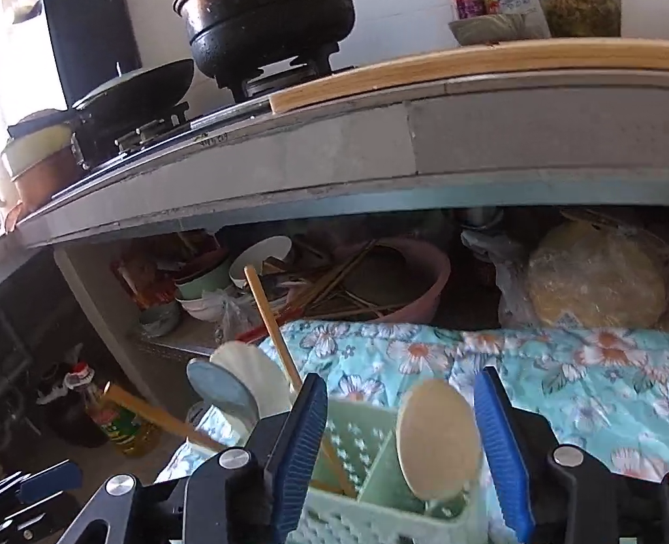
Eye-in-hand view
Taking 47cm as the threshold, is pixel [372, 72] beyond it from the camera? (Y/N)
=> N
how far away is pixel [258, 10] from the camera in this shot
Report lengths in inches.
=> 17.9
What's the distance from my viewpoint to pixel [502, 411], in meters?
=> 0.088
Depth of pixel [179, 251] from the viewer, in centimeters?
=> 113.7
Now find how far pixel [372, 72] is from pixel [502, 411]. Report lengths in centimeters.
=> 26.6
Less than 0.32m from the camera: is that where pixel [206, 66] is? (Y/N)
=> N
